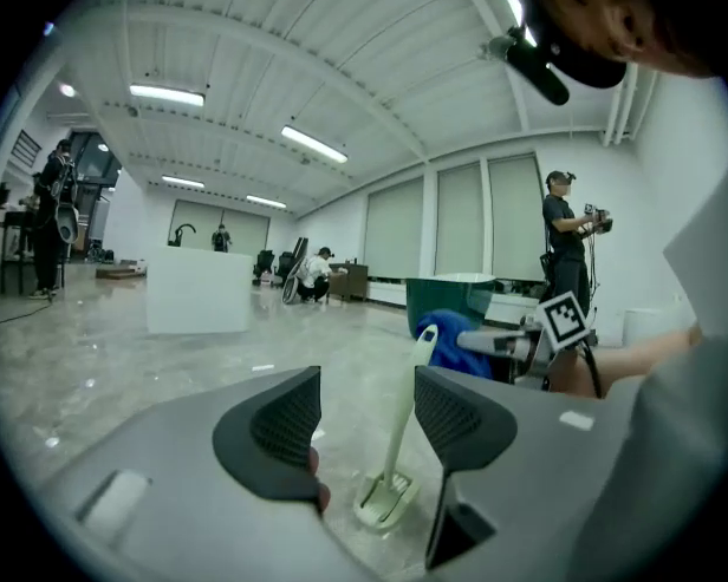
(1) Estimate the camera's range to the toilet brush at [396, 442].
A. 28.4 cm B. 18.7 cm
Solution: B
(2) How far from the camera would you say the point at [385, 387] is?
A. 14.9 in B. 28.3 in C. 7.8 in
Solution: B
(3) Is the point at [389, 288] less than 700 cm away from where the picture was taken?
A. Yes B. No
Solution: A
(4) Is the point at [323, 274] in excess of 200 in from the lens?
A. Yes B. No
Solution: B
